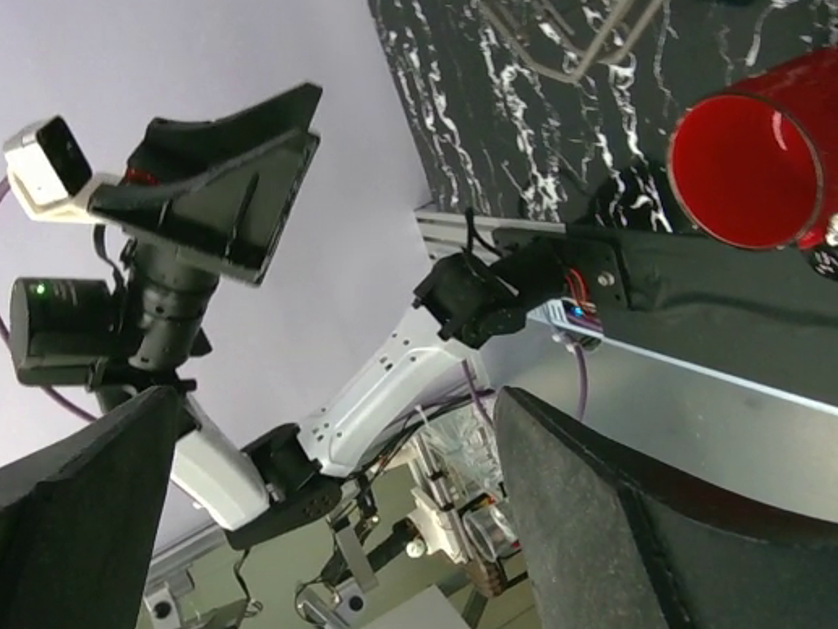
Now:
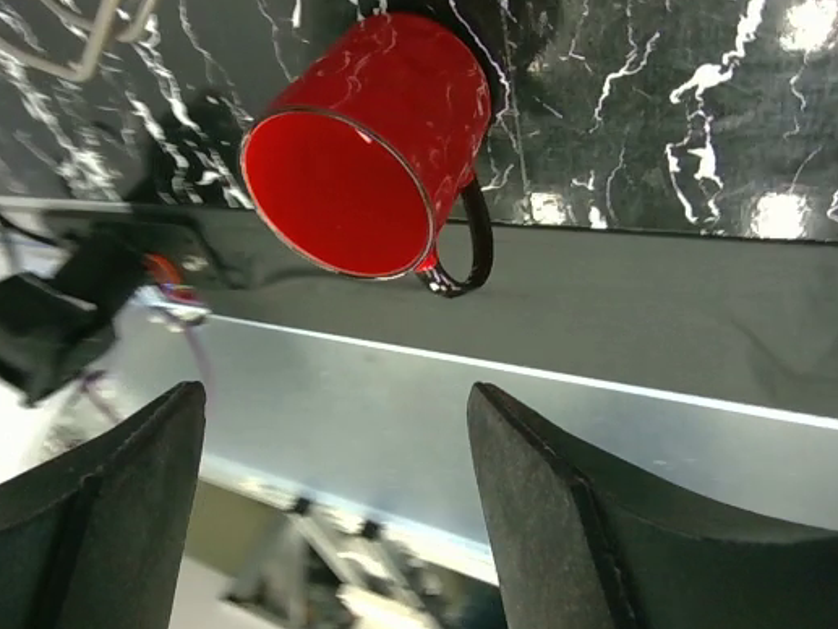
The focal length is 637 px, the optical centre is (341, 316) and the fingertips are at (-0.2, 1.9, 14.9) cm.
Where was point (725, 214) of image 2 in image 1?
out of view
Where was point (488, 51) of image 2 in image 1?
out of view
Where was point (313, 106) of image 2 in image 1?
[741, 93]
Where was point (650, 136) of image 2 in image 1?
out of view
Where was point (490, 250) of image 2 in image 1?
out of view
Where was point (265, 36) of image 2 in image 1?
[720, 74]
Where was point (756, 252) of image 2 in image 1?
out of view
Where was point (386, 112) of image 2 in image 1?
[807, 105]
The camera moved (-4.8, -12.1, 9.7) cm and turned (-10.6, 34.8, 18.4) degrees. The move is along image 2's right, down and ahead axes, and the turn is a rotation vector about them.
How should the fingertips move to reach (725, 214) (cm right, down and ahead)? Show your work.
In image 1: out of view, so can't triangulate
Estimated depth ~ 27.9 cm
Right of the camera ~ 17.0 cm
Down from the camera ~ -4.5 cm
Offset = (right, down, depth) - fingertips = (17.0, -4.5, 27.9) - (-0.2, 1.9, 14.9) = (17.2, -6.4, 13.0) cm
Would the fingertips close on that exact spot? no
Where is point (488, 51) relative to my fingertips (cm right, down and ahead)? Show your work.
In image 1: out of view, so can't triangulate
Estimated depth ~ 27.4 cm
Right of the camera = (x - centre x) * depth / focal length = (488 - 341) * 27.4 / 637 = 6.3 cm
Down from the camera = (y - centre y) * depth / focal length = (51 - 316) * 27.4 / 637 = -11.4 cm
Offset = (right, down, depth) - fingertips = (6.3, -11.4, 27.4) - (-0.2, 1.9, 14.9) = (6.5, -13.3, 12.5) cm
Would the fingertips close on that exact spot? no
